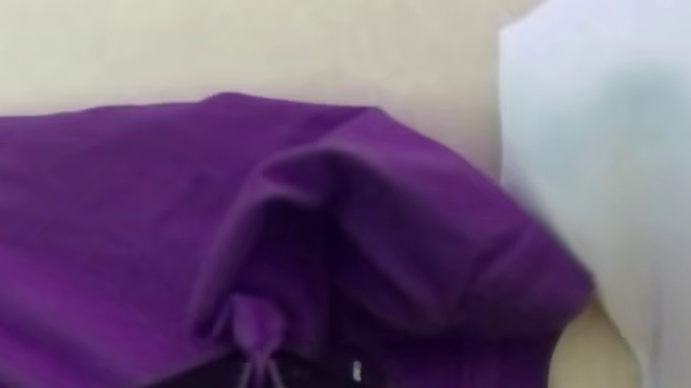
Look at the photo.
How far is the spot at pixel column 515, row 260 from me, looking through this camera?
Around 118 mm

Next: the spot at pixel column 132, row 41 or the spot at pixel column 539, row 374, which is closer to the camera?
The spot at pixel column 539, row 374

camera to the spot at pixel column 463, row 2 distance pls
Around 159 mm

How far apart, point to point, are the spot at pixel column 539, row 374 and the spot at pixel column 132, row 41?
Around 171 mm

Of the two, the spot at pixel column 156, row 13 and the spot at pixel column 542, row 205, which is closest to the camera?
The spot at pixel column 542, row 205

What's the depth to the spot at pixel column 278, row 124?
Around 156 mm

